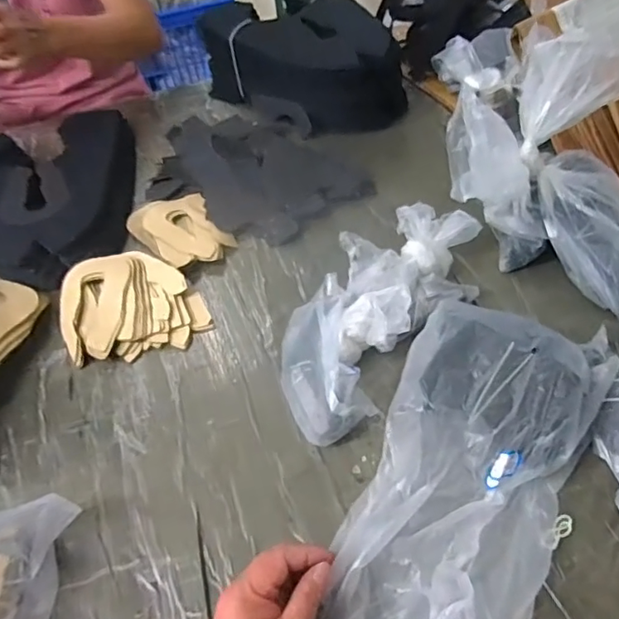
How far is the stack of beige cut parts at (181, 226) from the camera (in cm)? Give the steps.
Opposite edges: (159, 200), (207, 262)
Real span ≈ 10.5 cm
Span in the image = √((207 - 159)² + (262 - 200)²) = 78 px
Focal length ≈ 540 px
Distance = focal length · real span / span in the image = 540 · 10.5 / 78 = 72.7 cm
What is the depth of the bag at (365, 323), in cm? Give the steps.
Opposite edges: (472, 215), (294, 421)
Real span ≈ 29.3 cm
Span in the image = √((472 - 294)² + (421 - 215)²) = 272 px
Distance = focal length · real span / span in the image = 540 · 29.3 / 272 = 58.2 cm
